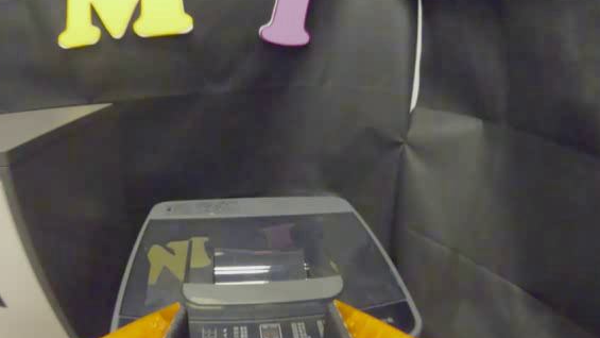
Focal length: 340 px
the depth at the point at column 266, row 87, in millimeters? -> approx. 898 millimeters
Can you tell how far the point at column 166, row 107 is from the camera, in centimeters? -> approx. 83.8 centimeters
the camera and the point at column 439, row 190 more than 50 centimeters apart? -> yes
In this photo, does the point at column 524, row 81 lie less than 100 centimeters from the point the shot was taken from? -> yes
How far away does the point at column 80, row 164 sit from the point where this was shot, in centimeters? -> approx. 41.5 centimeters
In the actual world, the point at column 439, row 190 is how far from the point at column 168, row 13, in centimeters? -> approx. 85.6 centimeters
